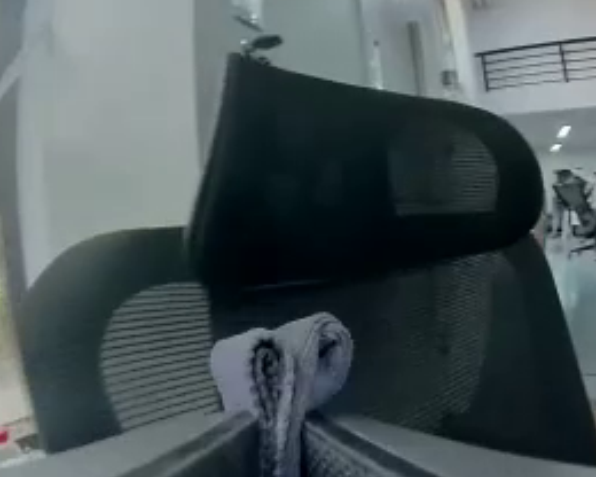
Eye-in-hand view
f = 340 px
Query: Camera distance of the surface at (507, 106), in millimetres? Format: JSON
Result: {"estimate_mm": 5973}
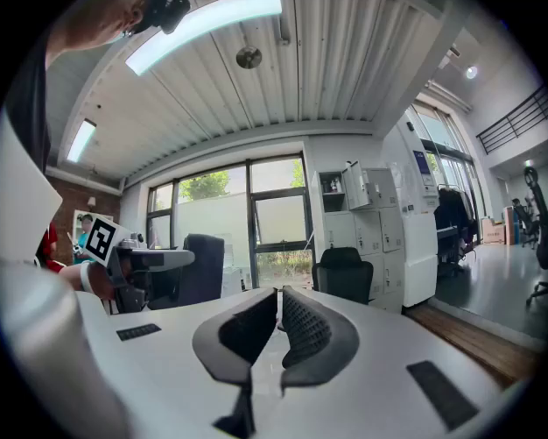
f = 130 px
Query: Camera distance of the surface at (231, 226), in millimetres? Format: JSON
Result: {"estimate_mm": 2152}
